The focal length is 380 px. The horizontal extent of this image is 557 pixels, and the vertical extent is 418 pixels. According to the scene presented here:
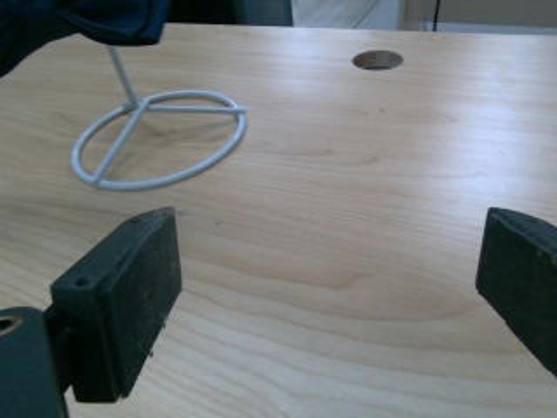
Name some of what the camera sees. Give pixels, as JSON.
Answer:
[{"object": "dark bow tie", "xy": [42, 26]}]

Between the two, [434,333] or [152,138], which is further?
[152,138]

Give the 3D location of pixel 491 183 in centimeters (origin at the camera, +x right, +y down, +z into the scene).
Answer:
(12.8, -1.5, 22.0)

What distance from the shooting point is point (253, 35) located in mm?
456

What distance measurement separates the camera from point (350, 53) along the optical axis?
38.5 centimetres

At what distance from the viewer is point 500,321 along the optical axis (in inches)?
6.25

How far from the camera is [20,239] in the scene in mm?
240

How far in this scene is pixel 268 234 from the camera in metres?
0.215

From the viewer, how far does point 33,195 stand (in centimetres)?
27.1

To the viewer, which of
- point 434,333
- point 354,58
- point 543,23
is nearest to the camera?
point 434,333

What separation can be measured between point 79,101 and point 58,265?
22.1 cm

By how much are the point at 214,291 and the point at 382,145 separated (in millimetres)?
152

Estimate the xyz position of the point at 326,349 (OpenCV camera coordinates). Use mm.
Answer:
(21, 60, 161)

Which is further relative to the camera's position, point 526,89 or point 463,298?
point 526,89

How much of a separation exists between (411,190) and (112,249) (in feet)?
0.616

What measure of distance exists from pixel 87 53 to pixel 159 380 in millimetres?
458

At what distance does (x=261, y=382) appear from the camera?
15.5cm

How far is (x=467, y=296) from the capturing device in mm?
170
